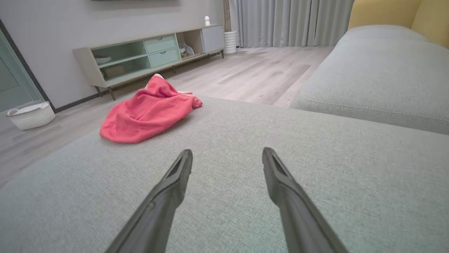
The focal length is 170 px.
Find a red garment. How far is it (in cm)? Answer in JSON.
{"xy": [144, 115], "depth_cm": 31.4}
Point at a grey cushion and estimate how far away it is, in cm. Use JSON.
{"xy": [367, 166], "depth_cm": 19.4}
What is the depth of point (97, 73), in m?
1.597
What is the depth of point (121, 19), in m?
1.893
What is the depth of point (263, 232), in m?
0.151
